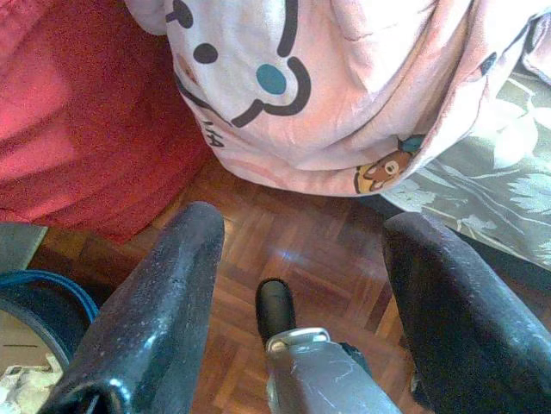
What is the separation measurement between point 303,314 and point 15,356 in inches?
18.30

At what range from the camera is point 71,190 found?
1.307ft

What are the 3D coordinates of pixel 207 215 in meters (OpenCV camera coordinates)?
(-0.018, 0.003, 0.093)

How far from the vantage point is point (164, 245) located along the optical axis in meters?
0.074

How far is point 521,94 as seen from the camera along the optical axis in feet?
0.889

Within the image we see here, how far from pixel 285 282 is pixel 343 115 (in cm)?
45.9

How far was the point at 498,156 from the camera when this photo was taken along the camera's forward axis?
0.980ft

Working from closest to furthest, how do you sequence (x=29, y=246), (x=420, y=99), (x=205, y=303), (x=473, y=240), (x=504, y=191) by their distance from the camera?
(x=205, y=303), (x=420, y=99), (x=504, y=191), (x=473, y=240), (x=29, y=246)

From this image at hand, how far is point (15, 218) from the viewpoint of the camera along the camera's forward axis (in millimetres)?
383

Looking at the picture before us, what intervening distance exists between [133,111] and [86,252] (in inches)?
15.14

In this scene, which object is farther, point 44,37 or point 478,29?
point 44,37

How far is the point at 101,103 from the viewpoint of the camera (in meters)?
0.354

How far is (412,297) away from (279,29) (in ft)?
0.763

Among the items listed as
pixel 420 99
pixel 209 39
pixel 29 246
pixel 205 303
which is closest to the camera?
pixel 205 303

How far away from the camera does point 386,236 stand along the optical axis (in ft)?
0.331

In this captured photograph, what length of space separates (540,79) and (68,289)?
24.00 inches

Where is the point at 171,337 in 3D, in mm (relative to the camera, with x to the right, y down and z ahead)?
(-18, 23, 59)

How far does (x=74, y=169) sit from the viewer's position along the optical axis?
1.231 feet

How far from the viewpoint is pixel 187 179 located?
2.077 ft

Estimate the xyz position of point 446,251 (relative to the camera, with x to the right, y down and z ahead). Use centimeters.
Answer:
(3.7, 1.0, 7.4)

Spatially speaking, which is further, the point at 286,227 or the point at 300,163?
the point at 286,227

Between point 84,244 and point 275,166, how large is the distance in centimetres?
47.3

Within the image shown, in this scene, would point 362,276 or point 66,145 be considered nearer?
point 66,145
